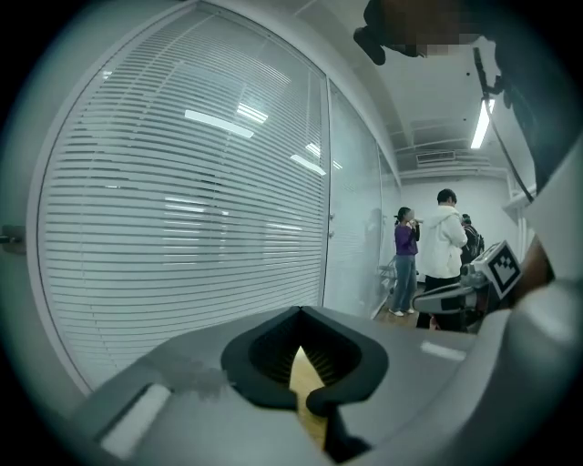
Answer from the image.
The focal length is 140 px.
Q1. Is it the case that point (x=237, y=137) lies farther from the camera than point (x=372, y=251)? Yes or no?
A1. No.

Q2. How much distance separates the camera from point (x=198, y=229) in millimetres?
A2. 350

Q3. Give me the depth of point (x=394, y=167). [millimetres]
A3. 2279

